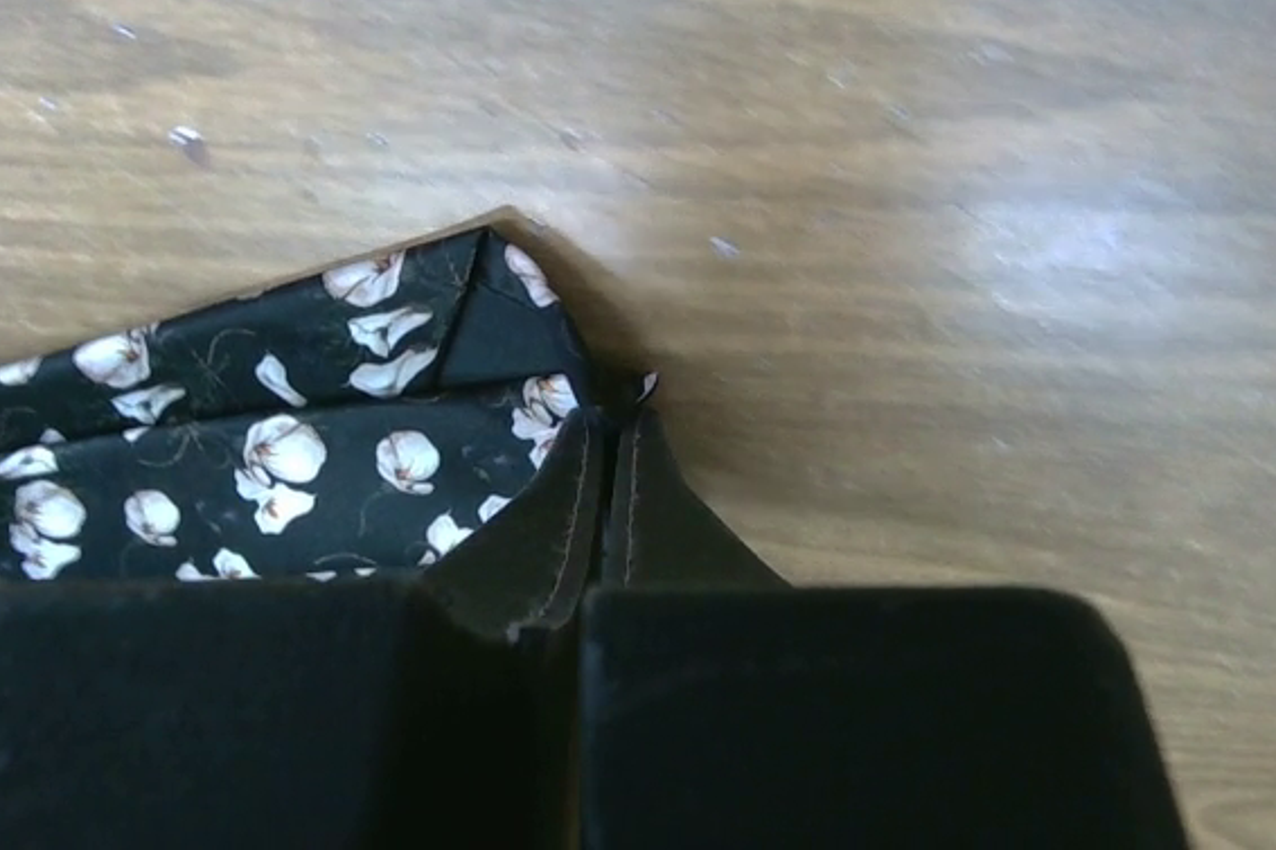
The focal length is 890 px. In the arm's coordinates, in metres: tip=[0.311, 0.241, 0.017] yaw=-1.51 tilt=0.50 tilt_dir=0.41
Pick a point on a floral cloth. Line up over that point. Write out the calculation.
Floral cloth: at (321, 427)
Going straight down, the gripper lands at: (624, 419)
Error right in the picture ≈ -0.054 m
Error up in the picture ≈ -0.005 m
Picture right, in the arm's axes = (cos(yaw), sin(yaw)) = (cos(-1.51), sin(-1.51)) = (0.061, -0.998)
Picture up, in the arm's axes = (-sin(yaw), cos(yaw)) = (0.998, 0.061)
Move = error right × picture right + error up × picture up = -0.054 × (0.061, -0.998) + (-0.005) × (0.998, 0.061) = (-0.008, 0.054) m
Goal = tip + move = (0.311, 0.241) + (-0.008, 0.054) = (0.303, 0.295) m
Length of the move = √((-0.008)² + 0.054²) = 0.055 m
Lined up already (within 0.02 m)? 0.055 ≥ 0.02, so no
